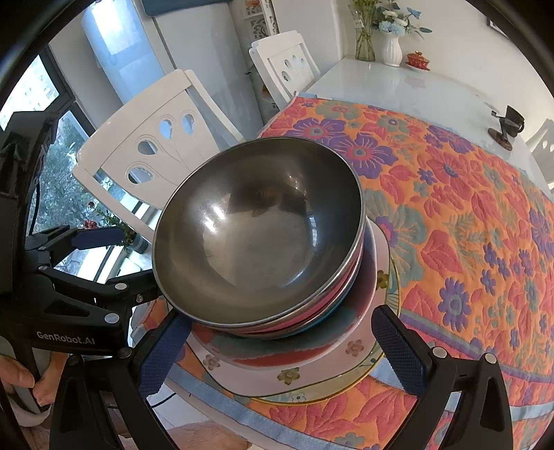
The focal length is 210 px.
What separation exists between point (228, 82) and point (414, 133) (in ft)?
3.17

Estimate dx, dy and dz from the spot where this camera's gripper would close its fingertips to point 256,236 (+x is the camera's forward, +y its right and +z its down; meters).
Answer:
(0.000, -0.015, -0.040)

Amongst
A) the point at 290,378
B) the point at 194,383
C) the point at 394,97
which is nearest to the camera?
the point at 290,378

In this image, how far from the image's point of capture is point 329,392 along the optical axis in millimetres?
121

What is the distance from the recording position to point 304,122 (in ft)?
1.06

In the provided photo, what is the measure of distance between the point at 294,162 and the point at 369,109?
0.35 m

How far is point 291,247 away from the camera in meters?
0.12

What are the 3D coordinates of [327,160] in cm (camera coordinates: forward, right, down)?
(10.2, 2.5, -4.2)

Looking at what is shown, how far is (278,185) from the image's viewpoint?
0.421ft

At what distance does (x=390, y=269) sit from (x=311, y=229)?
71mm

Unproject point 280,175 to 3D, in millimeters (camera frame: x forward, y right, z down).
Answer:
(126, 1, -41)

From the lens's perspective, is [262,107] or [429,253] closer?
[429,253]

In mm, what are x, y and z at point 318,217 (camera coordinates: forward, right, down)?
(115, 21, -13)

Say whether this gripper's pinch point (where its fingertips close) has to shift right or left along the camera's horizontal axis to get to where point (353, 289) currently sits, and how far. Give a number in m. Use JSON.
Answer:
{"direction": "right", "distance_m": 0.037}

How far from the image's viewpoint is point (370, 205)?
8.73 inches

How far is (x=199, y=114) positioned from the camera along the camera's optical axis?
1.308ft

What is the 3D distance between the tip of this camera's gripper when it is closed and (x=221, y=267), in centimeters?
4.2

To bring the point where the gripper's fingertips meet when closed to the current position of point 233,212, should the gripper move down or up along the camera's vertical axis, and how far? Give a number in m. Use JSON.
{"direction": "up", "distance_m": 0.056}

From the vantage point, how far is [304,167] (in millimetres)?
116

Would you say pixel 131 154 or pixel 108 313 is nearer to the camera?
pixel 108 313

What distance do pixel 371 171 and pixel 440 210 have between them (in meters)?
0.10

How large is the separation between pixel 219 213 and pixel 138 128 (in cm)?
33.1

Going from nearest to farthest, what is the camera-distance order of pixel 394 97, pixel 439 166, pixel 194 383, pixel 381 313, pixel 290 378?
1. pixel 381 313
2. pixel 290 378
3. pixel 194 383
4. pixel 439 166
5. pixel 394 97

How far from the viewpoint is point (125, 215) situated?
0.31 meters

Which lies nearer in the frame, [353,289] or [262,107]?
[353,289]

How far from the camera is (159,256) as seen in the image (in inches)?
4.09

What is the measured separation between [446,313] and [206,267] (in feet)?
0.69
